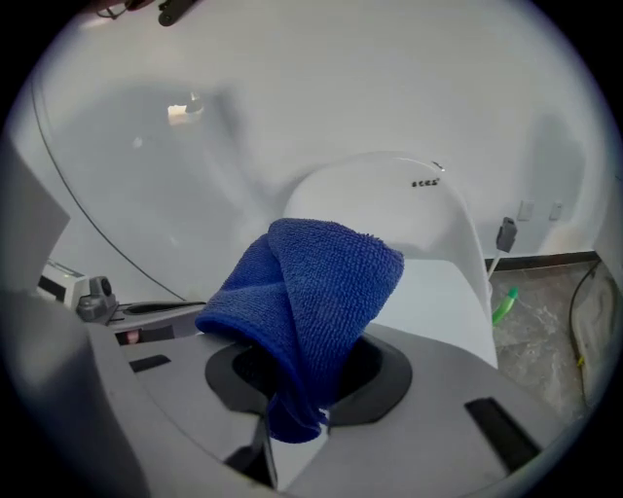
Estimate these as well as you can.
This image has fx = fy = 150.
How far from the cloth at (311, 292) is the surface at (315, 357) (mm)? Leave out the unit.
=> 36
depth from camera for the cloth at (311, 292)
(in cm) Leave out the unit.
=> 8.0
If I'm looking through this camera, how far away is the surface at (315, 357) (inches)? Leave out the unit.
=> 2.7
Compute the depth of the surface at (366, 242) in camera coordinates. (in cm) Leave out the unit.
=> 7.8
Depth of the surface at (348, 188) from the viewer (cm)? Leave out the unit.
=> 27.8
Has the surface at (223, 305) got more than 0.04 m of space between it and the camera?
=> yes
